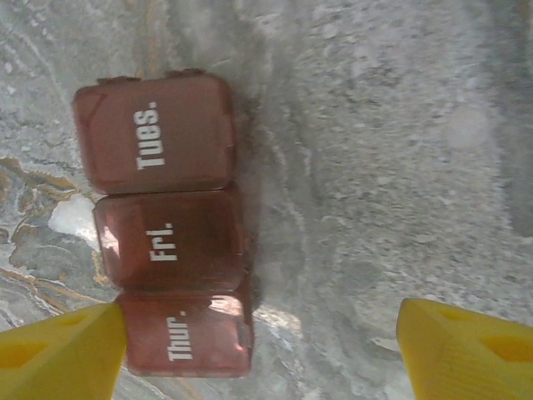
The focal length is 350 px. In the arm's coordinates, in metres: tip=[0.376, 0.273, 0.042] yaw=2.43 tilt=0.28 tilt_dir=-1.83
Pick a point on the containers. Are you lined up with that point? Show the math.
Containers: pixel (163, 239)
Going straight down, the gripper lands at: (270, 277)
Gap right in the picture ≈ -0.026 m
Gap up in the picture ≈ 0.022 m
Picture right, in the arm's axes = (cos(yaw), sin(yaw)) = (cos(2.43), sin(2.43)) = (-0.757, 0.653)
Picture up, in the arm's axes = (-sin(yaw), cos(yaw)) = (-0.653, -0.757)
Move = gap right × picture right + gap up × picture up = -0.026 × (-0.757, 0.653) + 0.022 × (-0.653, -0.757) = (0.005, -0.034) m
New position = tip + move = (0.376, 0.273) + (0.005, -0.034) = (0.381, 0.239) m
Distance to move = √(0.005² + (-0.034)²) = 0.034 m
Lined up (within 0.02 m)? 0.034 ≥ 0.02, so no
